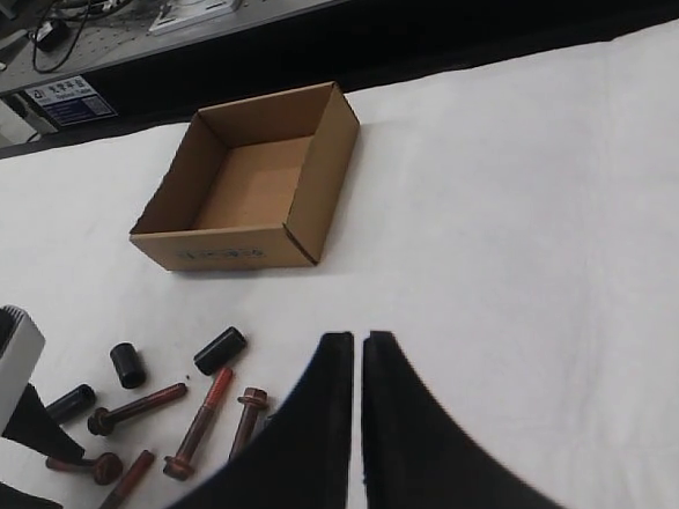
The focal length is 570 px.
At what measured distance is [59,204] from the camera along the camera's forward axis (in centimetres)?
66.0

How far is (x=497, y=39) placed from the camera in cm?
50.0

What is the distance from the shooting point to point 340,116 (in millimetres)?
467

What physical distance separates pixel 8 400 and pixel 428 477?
1.016ft

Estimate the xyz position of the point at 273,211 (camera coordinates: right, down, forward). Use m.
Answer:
(-0.056, -0.037, 0.480)

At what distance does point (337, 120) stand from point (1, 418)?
1.000ft

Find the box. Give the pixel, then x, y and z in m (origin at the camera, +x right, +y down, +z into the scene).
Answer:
(214, 251), at (-0.097, -0.003, 0.441)

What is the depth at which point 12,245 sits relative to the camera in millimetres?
652

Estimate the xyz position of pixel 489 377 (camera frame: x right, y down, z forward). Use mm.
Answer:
(83, 68, 315)

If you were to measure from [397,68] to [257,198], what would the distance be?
191 mm

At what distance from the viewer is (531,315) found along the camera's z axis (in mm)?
324

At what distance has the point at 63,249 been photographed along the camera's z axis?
59.9cm

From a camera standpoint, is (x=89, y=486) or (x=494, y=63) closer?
(x=89, y=486)

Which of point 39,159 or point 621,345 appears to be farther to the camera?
point 39,159

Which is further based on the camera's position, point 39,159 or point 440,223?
point 39,159

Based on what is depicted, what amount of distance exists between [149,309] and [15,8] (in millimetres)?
4859

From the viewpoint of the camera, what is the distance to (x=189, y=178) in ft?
1.71

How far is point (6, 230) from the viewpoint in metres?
0.68
